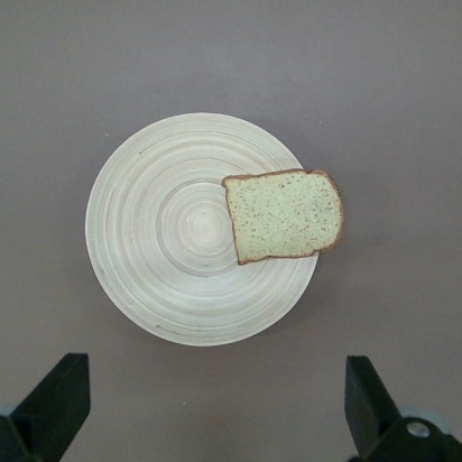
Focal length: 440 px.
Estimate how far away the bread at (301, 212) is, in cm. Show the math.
True size ≈ 13.9 cm
Edge pixels: (232, 220), (342, 208)
Apparent size = √((342 − 232)² + (220 − 208)²) = 111 px
Distance = focal length × true size / apparent size = 440 × 13.9 / 111 = 55.1 cm
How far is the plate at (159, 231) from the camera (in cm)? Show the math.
True size ≈ 29.6 cm
Edge pixels: (177, 116), (218, 343)
Apparent size = √((218 − 177)² + (343 − 116)²) = 231 px
Distance = focal length × true size / apparent size = 440 × 29.6 / 231 = 56.4 cm
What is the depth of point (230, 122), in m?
0.538
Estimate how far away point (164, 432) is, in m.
0.618
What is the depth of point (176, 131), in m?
0.545
